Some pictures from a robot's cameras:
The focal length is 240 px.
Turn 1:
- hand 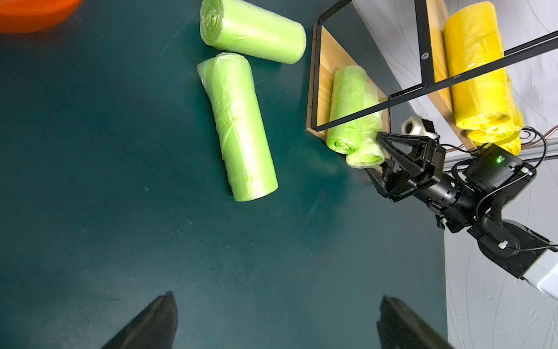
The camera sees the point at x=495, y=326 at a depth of 625 mm.
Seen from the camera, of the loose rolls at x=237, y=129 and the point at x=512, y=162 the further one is the point at x=512, y=162.
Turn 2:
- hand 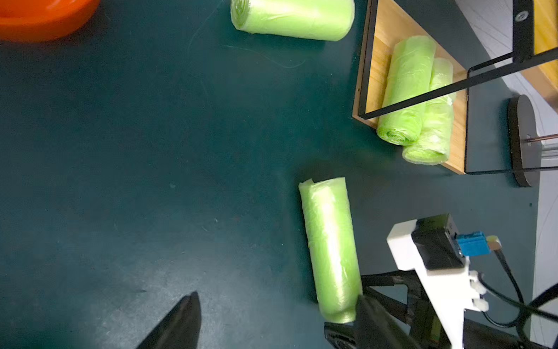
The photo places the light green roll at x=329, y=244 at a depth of 234 mm.
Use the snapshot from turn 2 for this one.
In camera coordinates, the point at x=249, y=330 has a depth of 234 mm.
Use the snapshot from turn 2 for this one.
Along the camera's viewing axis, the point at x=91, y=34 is 191 mm out.
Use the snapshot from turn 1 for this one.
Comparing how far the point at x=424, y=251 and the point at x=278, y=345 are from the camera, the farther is the point at x=424, y=251.
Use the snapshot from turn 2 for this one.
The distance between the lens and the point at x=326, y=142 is 298 mm.
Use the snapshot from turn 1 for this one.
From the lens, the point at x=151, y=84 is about 226 mm away.
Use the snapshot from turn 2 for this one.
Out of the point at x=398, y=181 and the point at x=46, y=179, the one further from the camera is the point at x=398, y=181.
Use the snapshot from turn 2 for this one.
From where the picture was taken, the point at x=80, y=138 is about 183 mm away.
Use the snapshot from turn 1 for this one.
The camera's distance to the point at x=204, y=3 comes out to 257 mm.
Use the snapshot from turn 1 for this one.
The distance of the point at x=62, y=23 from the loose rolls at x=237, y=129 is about 155 mm.
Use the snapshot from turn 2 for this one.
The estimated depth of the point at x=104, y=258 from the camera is 184 mm.
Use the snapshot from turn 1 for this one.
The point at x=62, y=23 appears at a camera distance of 188 mm.
